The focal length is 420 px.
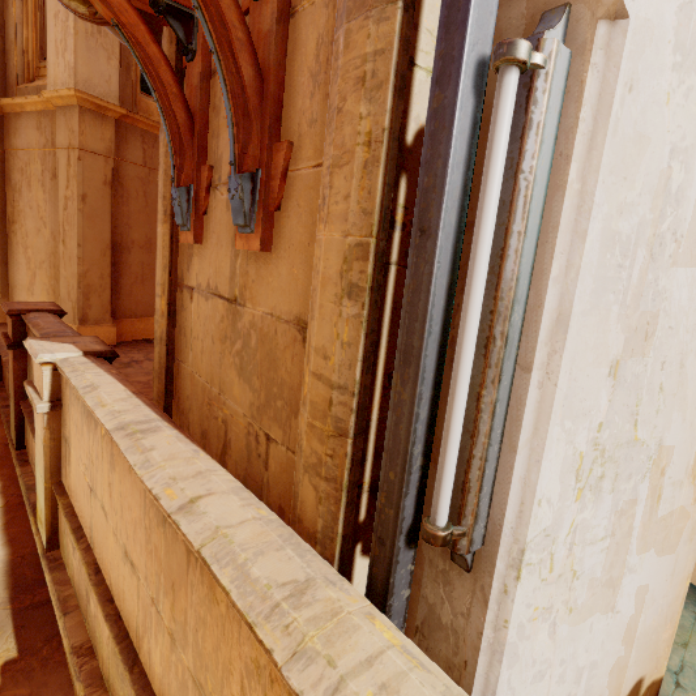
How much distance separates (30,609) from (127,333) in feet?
19.6

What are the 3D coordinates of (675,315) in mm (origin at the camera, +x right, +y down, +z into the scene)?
(1125, -113, 1364)

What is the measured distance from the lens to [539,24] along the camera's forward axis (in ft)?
3.92

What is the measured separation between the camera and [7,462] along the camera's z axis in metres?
6.26

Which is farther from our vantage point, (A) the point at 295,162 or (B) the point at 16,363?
(B) the point at 16,363

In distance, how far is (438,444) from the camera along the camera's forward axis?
1627 mm

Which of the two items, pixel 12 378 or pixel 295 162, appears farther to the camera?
pixel 12 378

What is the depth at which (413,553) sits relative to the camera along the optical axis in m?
1.47

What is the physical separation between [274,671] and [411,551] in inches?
21.2

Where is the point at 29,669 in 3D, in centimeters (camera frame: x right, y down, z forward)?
(-277, 280, 390)

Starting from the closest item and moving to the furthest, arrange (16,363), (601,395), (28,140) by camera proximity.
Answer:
(601,395) → (16,363) → (28,140)

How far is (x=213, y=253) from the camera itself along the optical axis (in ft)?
9.06

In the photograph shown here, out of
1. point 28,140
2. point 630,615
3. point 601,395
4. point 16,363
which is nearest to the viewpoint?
point 601,395

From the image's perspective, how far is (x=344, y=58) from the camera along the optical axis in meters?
1.41

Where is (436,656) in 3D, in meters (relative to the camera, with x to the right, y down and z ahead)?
(0.36, 1.23, 1.68)

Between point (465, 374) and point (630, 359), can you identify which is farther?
point (630, 359)

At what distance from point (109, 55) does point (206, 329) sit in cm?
787

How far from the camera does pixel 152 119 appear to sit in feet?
28.7

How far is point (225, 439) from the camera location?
270 centimetres

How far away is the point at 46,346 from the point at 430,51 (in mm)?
3878

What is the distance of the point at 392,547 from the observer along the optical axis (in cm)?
141

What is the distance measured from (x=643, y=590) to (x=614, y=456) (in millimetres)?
688

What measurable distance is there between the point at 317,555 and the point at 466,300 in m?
1.07
